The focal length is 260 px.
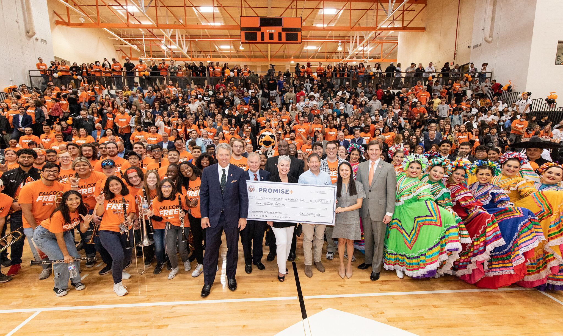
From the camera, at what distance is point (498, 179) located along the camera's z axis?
4.05 m

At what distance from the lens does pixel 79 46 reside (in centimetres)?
2022

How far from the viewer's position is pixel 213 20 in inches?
611

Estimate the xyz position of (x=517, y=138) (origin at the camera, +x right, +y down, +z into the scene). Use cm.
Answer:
(888, -113, 971)

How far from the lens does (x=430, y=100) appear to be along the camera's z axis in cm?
1274

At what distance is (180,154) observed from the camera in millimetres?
6055

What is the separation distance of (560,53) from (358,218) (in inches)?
604

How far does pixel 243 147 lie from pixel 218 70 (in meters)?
11.3

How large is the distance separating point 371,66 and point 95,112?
2856cm

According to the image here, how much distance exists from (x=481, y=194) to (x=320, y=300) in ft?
9.13

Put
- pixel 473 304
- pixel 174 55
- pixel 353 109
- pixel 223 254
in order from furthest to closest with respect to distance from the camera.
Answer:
pixel 174 55
pixel 353 109
pixel 223 254
pixel 473 304

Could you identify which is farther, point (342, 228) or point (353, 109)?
point (353, 109)

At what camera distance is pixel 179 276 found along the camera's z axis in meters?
4.05

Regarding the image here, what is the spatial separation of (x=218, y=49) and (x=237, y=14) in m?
8.37

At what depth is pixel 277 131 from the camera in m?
8.77

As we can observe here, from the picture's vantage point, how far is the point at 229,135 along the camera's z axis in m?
8.81

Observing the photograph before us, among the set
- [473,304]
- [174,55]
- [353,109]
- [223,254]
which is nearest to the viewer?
[473,304]

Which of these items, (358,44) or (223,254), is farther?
(358,44)

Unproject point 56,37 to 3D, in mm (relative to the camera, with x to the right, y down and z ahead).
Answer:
(-15356, -8949, 17641)

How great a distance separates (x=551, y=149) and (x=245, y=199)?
7.63m

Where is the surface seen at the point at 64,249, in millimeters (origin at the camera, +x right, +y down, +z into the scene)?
(-2904, 1090, 3463)

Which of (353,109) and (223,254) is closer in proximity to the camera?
(223,254)

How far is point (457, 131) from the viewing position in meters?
8.70
